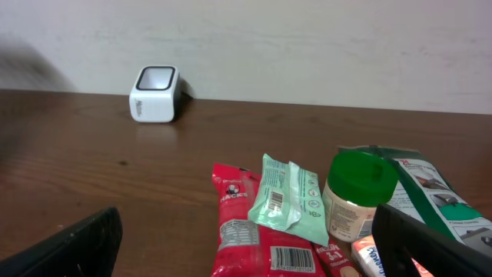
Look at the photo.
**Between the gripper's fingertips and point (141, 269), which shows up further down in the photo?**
point (141, 269)

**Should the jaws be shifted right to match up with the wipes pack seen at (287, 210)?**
yep

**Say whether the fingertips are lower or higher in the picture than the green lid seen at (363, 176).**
lower

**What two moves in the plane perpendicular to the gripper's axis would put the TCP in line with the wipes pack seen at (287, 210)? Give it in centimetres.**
right 4.4 cm; down 10.0 cm

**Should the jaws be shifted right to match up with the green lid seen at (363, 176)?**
yep

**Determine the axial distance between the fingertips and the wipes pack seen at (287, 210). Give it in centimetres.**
12.7 cm

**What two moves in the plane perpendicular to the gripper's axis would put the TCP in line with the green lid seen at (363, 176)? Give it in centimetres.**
right 11.8 cm; down 6.7 cm

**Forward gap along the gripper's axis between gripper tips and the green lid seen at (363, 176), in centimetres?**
13.8 cm

